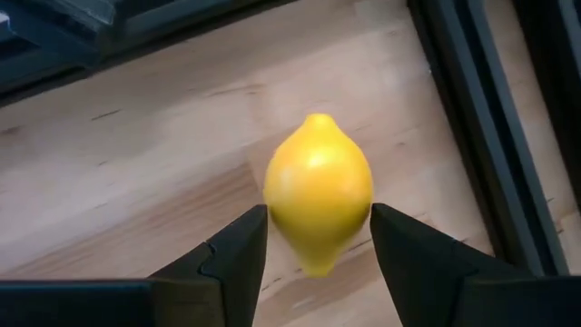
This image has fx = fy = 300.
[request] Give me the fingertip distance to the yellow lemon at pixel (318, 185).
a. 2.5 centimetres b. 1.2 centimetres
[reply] b.
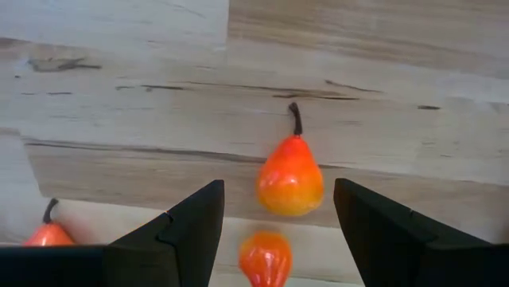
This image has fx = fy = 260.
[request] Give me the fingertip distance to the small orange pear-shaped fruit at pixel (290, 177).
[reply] 0.5 centimetres
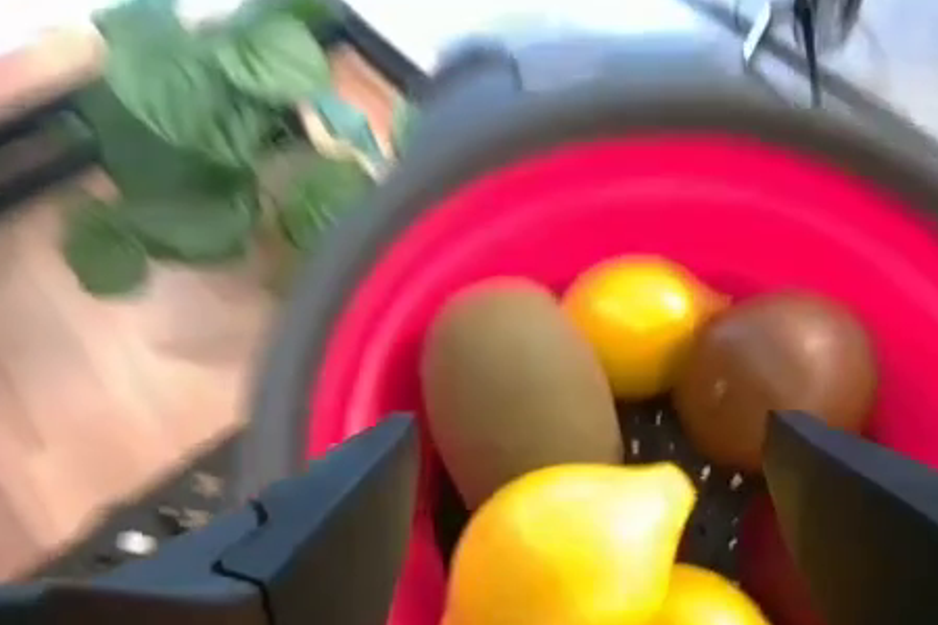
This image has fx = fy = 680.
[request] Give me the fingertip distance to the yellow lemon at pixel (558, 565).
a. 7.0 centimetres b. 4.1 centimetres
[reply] b.
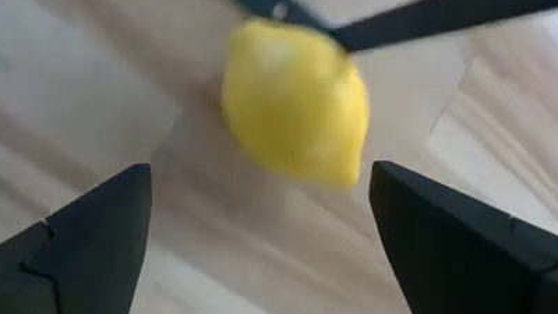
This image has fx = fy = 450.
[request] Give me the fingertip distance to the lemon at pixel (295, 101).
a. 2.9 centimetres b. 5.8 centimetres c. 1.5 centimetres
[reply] a.
